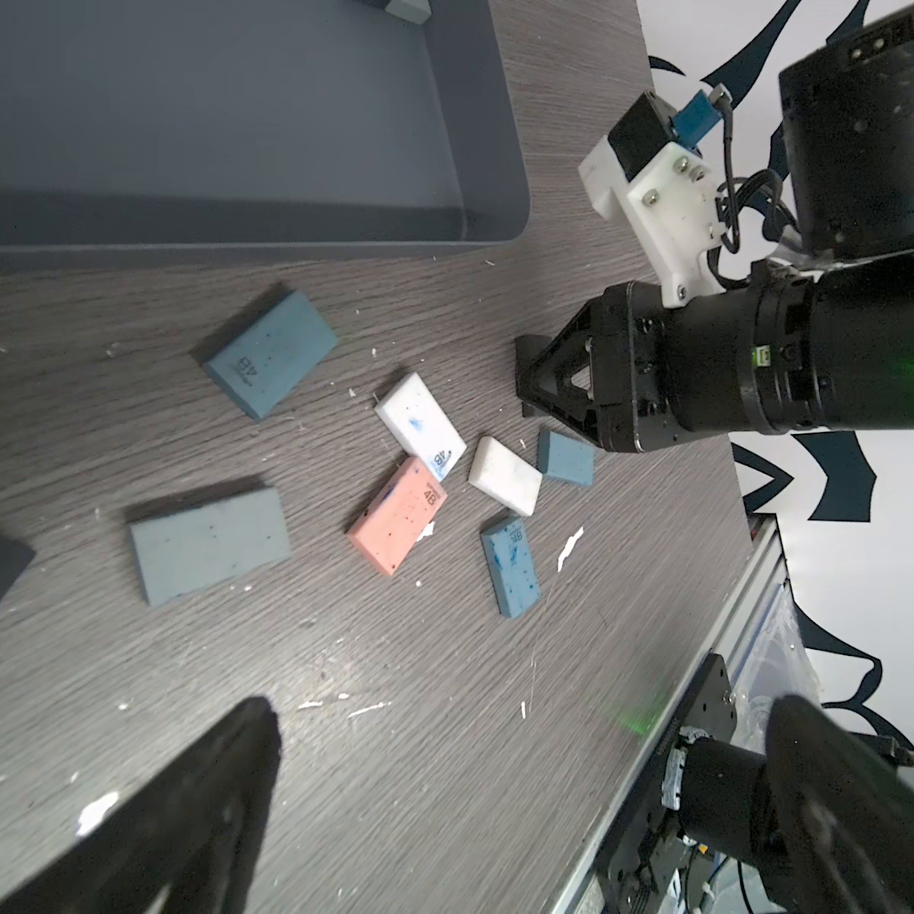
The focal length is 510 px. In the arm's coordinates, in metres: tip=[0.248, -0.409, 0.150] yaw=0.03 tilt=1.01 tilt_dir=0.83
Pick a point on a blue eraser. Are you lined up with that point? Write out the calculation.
Blue eraser: at (258, 369)
Where the gripper would land, going straight down: (239, 641)
Offset right in the picture ≈ -0.006 m, ignoring height (the point only appears right of the landing spot because of the viewpoint)
Offset up in the picture ≈ 0.091 m
Picture right, in the arm's axes = (cos(yaw), sin(yaw)) = (cos(0.03), sin(0.03)) = (1.000, 0.030)
Picture up, in the arm's axes = (-sin(yaw), cos(yaw)) = (-0.030, 1.000)
Move = offset right · picture right + offset up · picture up = -0.006 · (1.000, 0.030) + 0.091 · (-0.030, 1.000) = (-0.009, 0.091) m
Target = tip + move = (0.248, -0.409) + (-0.009, 0.091) = (0.239, -0.318) m
Distance to move = √((-0.009)² + 0.091²) = 0.091 m
Lined up (within 0.02 m)? 0.091 ≥ 0.02, so no
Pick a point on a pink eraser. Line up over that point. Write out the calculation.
Pink eraser: at (401, 512)
Where the gripper would land, going straight down: (239, 641)
Offset right in the picture ≈ 0.058 m
Offset up in the picture ≈ 0.045 m
Picture right, in the arm's axes = (cos(yaw), sin(yaw)) = (cos(0.03), sin(0.03)) = (1.000, 0.030)
Picture up, in the arm's axes = (-sin(yaw), cos(yaw)) = (-0.030, 1.000)
Move = offset right · picture right + offset up · picture up = 0.058 · (1.000, 0.030) + 0.045 · (-0.030, 1.000) = (0.057, 0.047) m
Target = tip + move = (0.248, -0.409) + (0.057, 0.047) = (0.305, -0.362) m
Distance to move = √(0.057² + 0.047²) = 0.074 m
Lined up before the move (within 0.02 m)? 0.074 ≥ 0.02, so no
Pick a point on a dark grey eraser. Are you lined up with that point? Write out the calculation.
Dark grey eraser: at (207, 544)
Where the gripper would land, going straight down: (239, 641)
Offset right in the picture ≈ -0.017 m
Offset up in the picture ≈ 0.033 m
Picture right, in the arm's axes = (cos(yaw), sin(yaw)) = (cos(0.03), sin(0.03)) = (1.000, 0.030)
Picture up, in the arm's axes = (-sin(yaw), cos(yaw)) = (-0.030, 1.000)
Move = offset right · picture right + offset up · picture up = -0.017 · (1.000, 0.030) + 0.033 · (-0.030, 1.000) = (-0.018, 0.032) m
Target = tip + move = (0.248, -0.409) + (-0.018, 0.032) = (0.230, -0.377) m
Distance to move = √((-0.018)² + 0.032²) = 0.037 m
Lined up (within 0.02 m)? 0.037 ≥ 0.02, so no
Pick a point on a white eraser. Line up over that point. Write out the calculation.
White eraser: at (410, 413)
Where the gripper would land, going straight down: (239, 641)
Offset right in the picture ≈ 0.063 m
Offset up in the picture ≈ 0.087 m
Picture right, in the arm's axes = (cos(yaw), sin(yaw)) = (cos(0.03), sin(0.03)) = (1.000, 0.030)
Picture up, in the arm's axes = (-sin(yaw), cos(yaw)) = (-0.030, 1.000)
Move = offset right · picture right + offset up · picture up = 0.063 · (1.000, 0.030) + 0.087 · (-0.030, 1.000) = (0.060, 0.089) m
Target = tip + move = (0.248, -0.409) + (0.060, 0.089) = (0.308, -0.320) m
Distance to move = √(0.060² + 0.089²) = 0.107 m
Lined up before the move (within 0.02 m)? 0.107 ≥ 0.02, so no
